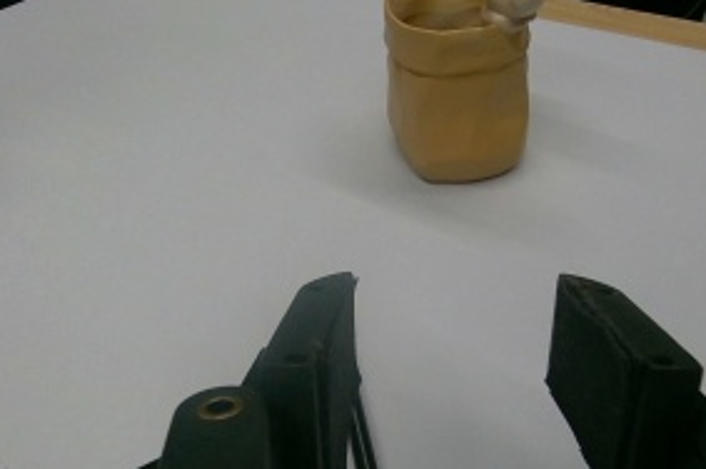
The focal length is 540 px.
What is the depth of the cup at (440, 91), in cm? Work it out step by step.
True span ≈ 6.9 cm
Endpoints: (387, 91), (527, 91)
Span in pixels = 527 − 387 = 140 px
Depth = focal length × true span ÷ span in pixels = 540 × 6.9 ÷ 140 = 26.6 cm
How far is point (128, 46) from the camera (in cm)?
42.4
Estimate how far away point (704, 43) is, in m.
0.415
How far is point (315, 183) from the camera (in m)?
0.294
